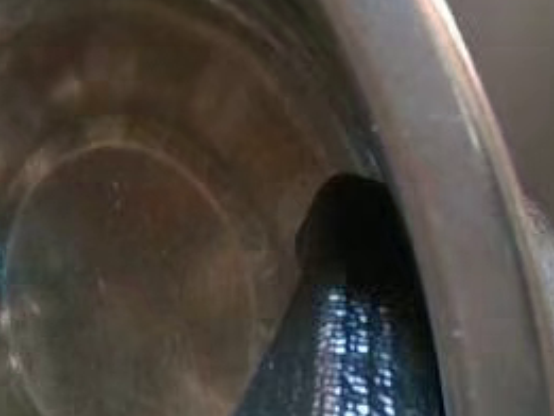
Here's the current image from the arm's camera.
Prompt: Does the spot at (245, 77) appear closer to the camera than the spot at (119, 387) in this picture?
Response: Yes.

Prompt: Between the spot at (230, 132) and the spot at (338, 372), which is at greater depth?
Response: The spot at (230, 132).

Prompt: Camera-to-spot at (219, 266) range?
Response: 0.129 m.

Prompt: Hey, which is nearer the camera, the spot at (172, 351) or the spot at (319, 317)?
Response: The spot at (319, 317).

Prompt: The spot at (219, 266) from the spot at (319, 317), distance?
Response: 0.061 m.

